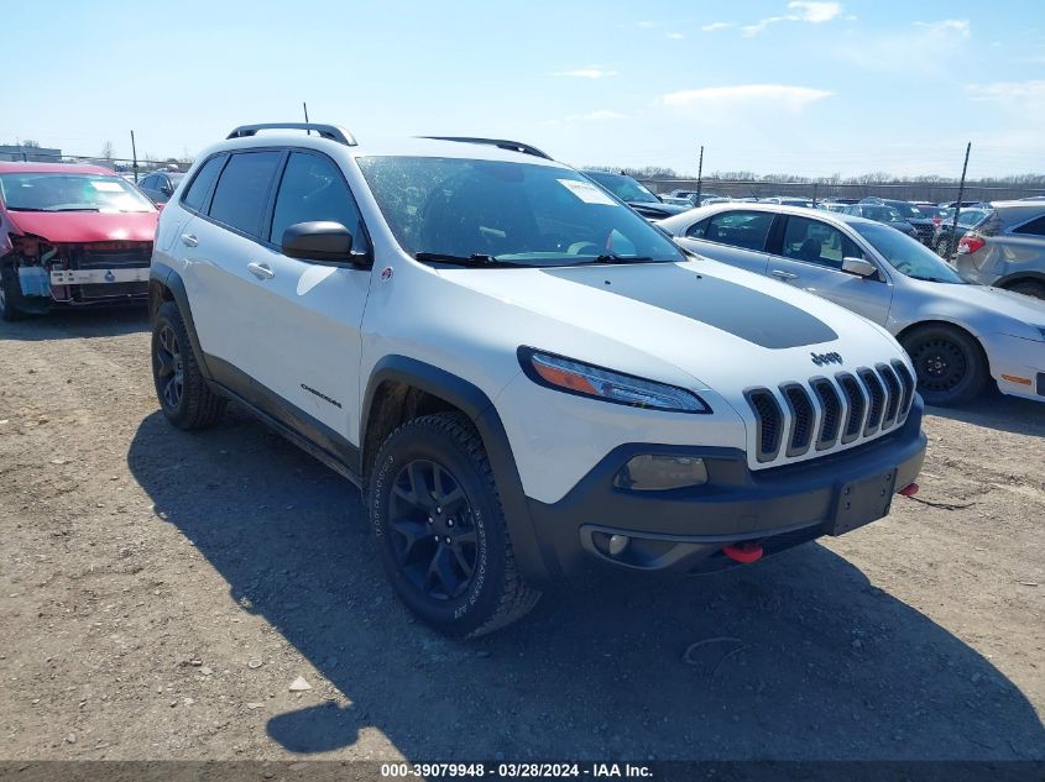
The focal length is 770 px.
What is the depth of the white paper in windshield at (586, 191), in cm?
401.6
